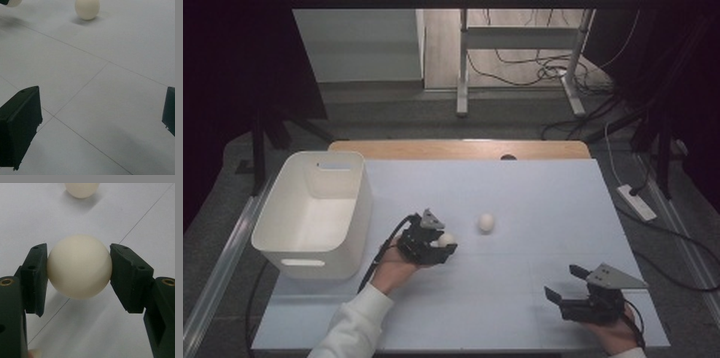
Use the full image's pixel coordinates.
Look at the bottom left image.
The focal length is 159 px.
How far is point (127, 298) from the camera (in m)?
0.088
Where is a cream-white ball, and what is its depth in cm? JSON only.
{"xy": [79, 266], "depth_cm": 9.4}
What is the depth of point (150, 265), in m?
0.157
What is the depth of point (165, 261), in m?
0.159
